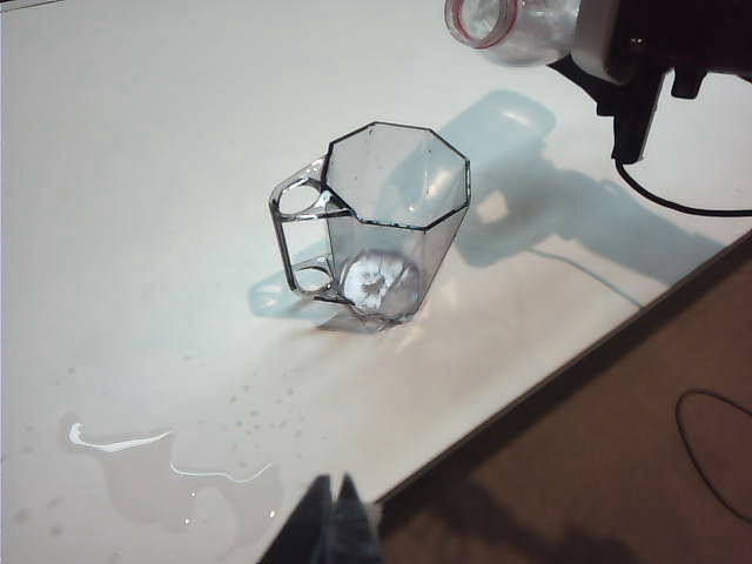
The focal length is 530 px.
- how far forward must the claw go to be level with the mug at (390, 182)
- 0.254 m.
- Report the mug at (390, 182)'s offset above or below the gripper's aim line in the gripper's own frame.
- Down by 0.026 m.
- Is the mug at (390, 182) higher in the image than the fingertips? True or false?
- True.
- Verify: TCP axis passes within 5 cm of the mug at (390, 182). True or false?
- True.
